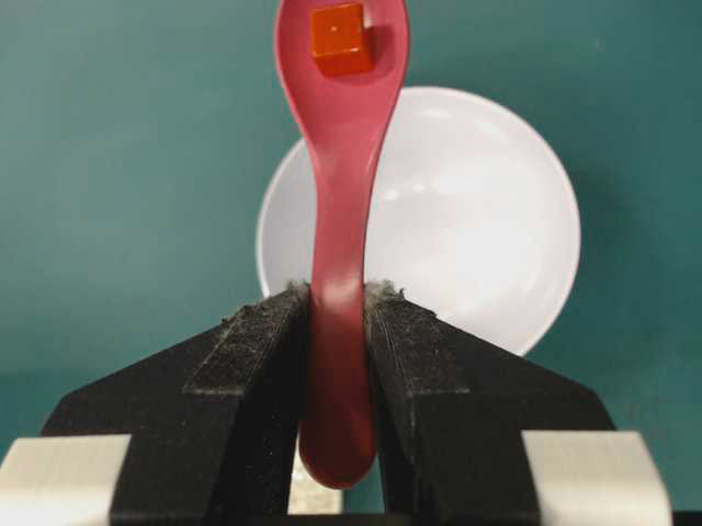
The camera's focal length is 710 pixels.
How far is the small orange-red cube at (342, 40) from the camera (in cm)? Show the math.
True size ~ 1.3 cm
Edges: (310, 42), (368, 39)
Size in the image = sqrt((368 - 310)**2 + (42 - 39)**2) = 58 px
Depth = focal length * true size / size in the image = 710 * 1.3 / 58 = 15.9 cm
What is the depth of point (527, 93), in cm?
41.5
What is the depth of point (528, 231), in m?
0.353
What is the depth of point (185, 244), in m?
0.428
